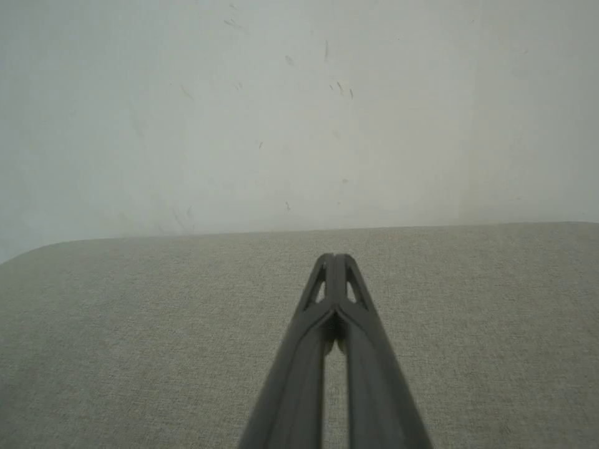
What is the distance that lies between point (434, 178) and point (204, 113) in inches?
17.30

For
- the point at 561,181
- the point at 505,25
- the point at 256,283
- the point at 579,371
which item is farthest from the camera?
the point at 561,181

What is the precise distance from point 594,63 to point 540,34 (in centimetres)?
9.5

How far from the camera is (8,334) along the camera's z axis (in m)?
0.360

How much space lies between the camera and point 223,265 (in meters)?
0.423

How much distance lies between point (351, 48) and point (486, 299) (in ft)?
1.355

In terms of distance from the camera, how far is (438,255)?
1.196 ft

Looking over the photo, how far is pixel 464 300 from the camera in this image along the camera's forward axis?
285 millimetres

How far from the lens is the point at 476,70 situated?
438 mm

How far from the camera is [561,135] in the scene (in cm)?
44.6

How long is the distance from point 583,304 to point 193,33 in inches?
25.69

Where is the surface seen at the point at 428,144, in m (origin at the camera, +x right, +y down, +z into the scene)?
(0.223, -0.140, 0.511)

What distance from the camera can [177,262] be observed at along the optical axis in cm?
45.3

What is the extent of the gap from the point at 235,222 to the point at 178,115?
23.7 cm

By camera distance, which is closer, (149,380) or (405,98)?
(149,380)

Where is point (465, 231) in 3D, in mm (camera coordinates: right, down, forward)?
(235, 10, 413)

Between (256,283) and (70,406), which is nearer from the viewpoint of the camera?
(70,406)

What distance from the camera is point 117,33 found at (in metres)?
0.561

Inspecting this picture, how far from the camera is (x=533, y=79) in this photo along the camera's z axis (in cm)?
42.2

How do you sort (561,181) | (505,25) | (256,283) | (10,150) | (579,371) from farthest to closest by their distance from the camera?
(10,150) → (561,181) → (505,25) → (256,283) → (579,371)

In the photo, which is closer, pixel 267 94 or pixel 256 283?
pixel 256 283

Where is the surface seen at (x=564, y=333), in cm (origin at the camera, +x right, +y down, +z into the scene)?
(22.5, 9.4, 23.3)

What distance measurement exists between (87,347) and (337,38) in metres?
0.511
